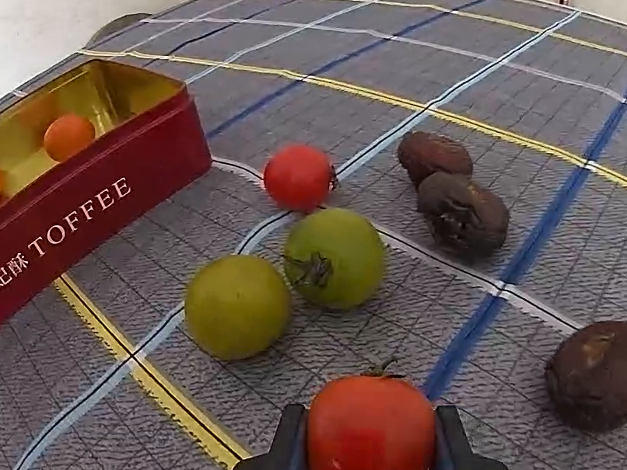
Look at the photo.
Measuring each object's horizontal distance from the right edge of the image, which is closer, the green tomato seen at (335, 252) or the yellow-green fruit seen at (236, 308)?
The green tomato.
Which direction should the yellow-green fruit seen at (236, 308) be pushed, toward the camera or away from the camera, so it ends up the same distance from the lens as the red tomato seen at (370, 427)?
Toward the camera.
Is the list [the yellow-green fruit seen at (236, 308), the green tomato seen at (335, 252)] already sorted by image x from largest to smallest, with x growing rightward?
No.
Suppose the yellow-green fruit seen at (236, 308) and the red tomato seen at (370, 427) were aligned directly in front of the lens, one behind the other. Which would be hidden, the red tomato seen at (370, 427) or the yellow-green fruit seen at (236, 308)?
The yellow-green fruit.
